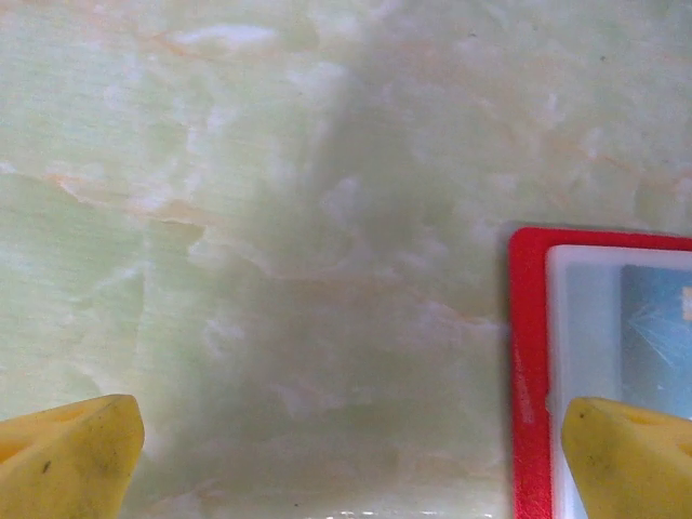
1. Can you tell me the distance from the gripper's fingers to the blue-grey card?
4.2 inches
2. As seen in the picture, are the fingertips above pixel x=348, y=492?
Yes
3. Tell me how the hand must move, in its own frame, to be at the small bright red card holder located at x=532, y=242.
Right 2.2 inches / up 0.5 inches / forward 2.0 inches
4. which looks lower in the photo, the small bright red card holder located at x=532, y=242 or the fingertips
The fingertips
